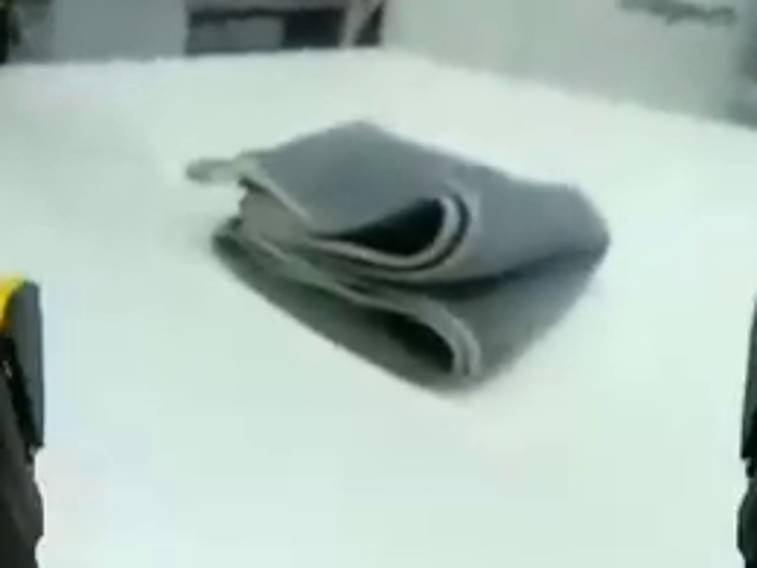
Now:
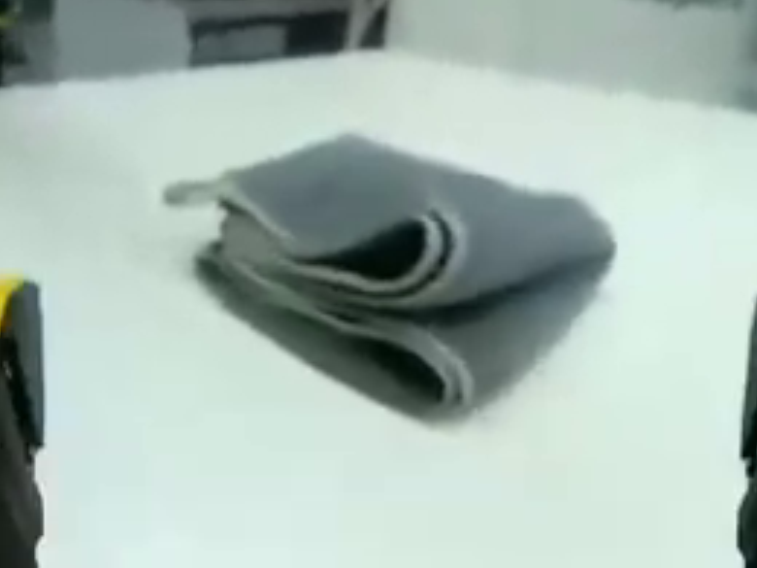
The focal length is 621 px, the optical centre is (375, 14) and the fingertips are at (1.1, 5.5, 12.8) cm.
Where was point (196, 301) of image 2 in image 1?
[212, 274]
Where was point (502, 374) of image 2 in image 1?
[505, 351]
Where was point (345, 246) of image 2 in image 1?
[365, 222]
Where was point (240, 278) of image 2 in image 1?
[258, 251]
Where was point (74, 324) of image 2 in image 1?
[93, 294]
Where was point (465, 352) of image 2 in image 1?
[475, 326]
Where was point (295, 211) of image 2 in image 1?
[314, 190]
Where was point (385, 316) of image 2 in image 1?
[400, 289]
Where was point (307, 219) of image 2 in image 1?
[326, 198]
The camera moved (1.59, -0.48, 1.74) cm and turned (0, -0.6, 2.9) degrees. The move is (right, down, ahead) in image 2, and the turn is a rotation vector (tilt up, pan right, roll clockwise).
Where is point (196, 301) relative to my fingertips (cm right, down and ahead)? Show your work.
In image 1: (212, 274)
Lens distortion: too large to triangulate
Depth ≈ 29.7 cm
Right of the camera ≈ -9.6 cm
Down from the camera ≈ 15.4 cm
From the fingertips = (right, down, depth) − fingertips = (-9.6, 15.4, 29.7) − (1.1, 5.5, 12.8) = (-10.7, 9.9, 16.9) cm
If I closed now, would that point be between the fingertips? no
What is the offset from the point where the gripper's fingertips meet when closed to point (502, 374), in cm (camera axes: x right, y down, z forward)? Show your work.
In image 1: (505, 351)
Lens distortion: too large to triangulate
Depth ≈ 24.0 cm
Right of the camera ≈ 5.7 cm
Down from the camera ≈ 16.1 cm
From the fingertips = (right, down, depth) − fingertips = (5.7, 16.1, 24.0) − (1.1, 5.5, 12.8) = (4.6, 10.6, 11.2) cm
If I closed now, would that point be between the fingertips? no
